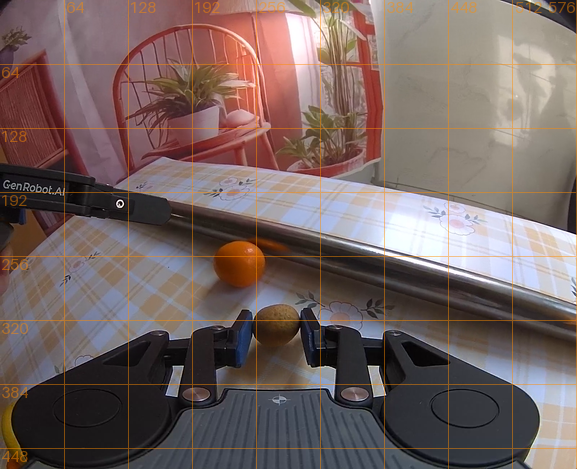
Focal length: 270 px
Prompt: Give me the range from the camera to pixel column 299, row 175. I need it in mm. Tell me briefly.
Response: It's roughly 366mm from the lens.

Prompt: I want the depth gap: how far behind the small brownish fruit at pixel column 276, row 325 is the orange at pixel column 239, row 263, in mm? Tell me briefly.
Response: The orange at pixel column 239, row 263 is farther by 59mm.

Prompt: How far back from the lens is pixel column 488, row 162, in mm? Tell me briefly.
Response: It's about 866mm away.

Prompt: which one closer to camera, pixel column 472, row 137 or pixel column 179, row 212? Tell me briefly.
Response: I'd say pixel column 179, row 212.

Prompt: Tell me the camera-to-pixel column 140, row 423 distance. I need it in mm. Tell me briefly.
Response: Approximately 42mm.

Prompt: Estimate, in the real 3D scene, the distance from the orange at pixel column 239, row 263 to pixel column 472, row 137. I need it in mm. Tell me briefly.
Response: 1193mm or so.

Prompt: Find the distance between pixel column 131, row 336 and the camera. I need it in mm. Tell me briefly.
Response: Roughly 188mm from the viewpoint.

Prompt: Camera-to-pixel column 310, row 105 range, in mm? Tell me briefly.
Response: About 762mm.

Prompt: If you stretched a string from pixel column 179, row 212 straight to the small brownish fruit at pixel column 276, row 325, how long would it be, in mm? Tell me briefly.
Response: Estimated: 191mm.

